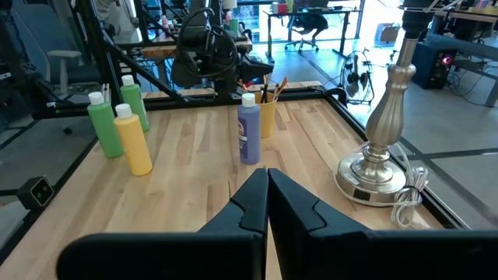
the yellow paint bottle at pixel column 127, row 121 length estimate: 16.4 cm
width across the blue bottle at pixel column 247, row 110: 4.4 cm
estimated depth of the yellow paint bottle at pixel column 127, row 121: 50.2 cm
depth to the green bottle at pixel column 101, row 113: 57.0 cm
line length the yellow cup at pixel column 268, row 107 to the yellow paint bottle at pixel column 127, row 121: 32.7 cm
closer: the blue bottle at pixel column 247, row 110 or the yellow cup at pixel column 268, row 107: the blue bottle
